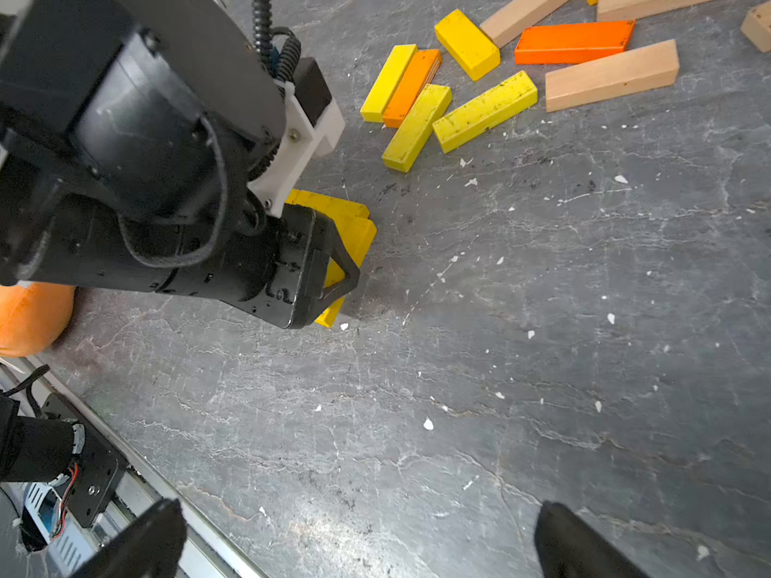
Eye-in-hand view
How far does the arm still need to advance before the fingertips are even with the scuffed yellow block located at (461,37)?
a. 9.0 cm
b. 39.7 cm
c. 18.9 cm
b
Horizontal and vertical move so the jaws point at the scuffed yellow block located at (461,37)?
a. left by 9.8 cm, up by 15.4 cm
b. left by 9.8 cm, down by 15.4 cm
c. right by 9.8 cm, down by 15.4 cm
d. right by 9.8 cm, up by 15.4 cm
d
